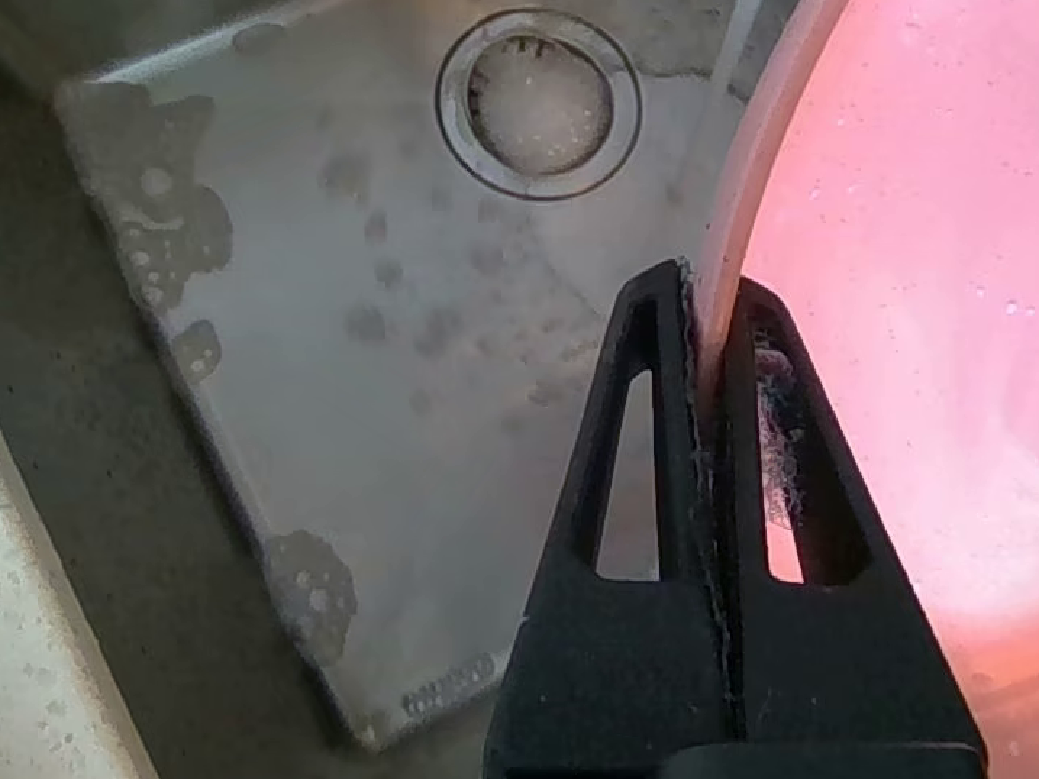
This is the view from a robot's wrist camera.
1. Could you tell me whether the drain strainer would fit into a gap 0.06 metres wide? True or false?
False.
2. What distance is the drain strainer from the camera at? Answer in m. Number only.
0.543
